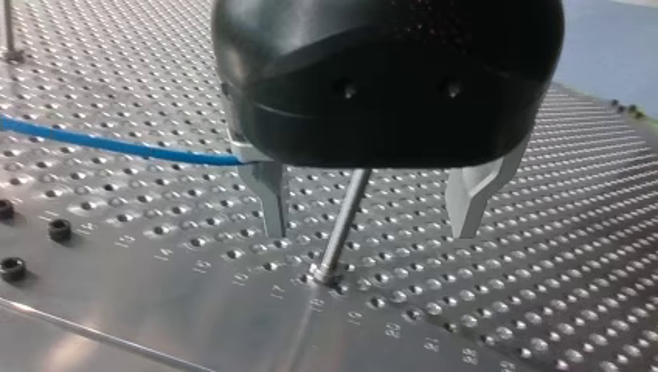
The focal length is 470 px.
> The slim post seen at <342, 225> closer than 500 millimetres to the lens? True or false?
true
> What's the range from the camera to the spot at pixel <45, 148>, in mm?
278 millimetres from the camera.
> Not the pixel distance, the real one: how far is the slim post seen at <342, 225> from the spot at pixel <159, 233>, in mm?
Somewhere around 96 millimetres.
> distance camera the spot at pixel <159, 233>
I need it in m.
I'd say 0.245 metres.
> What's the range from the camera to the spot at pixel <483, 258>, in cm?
It's 30.7 centimetres away.
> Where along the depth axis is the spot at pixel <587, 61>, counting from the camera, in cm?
Close to 104.9 centimetres.
